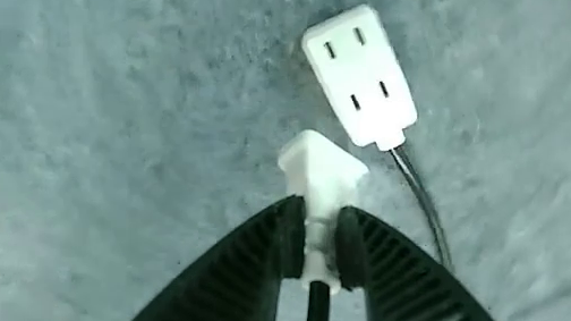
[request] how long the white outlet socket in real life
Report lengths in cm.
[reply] 5.8 cm
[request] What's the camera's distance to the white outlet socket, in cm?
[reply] 19.0 cm
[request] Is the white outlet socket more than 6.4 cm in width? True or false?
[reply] false
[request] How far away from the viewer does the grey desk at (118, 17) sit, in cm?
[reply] 19.5 cm
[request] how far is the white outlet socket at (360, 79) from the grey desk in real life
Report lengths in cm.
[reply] 9.6 cm
